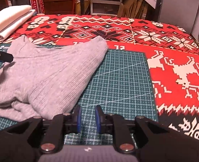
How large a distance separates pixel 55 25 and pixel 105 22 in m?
0.184

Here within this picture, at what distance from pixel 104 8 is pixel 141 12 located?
0.572m

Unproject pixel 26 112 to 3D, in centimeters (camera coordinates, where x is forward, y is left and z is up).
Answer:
(18.8, 11.6, -5.3)

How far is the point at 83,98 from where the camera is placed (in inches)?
9.11

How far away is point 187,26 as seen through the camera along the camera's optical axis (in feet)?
4.448

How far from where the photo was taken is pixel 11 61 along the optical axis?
0.238 metres

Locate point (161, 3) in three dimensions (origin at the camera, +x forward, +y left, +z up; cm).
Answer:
(124.2, -73.7, 88.1)

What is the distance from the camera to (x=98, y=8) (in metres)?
1.764

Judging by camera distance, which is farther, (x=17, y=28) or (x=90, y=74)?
(x=17, y=28)

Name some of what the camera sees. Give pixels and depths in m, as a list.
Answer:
- red patterned cloth (182, 68): 0.304 m
- green cutting mat (121, 79): 0.266 m

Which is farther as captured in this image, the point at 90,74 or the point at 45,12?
the point at 45,12

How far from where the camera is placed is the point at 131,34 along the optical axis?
407mm

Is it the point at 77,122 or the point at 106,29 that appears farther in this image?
the point at 106,29

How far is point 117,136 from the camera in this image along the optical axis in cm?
6.6

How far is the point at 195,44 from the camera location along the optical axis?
39.7 centimetres

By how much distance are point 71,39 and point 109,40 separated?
11.3 cm

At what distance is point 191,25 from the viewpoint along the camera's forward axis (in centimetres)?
132.6

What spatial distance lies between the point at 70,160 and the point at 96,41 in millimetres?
301
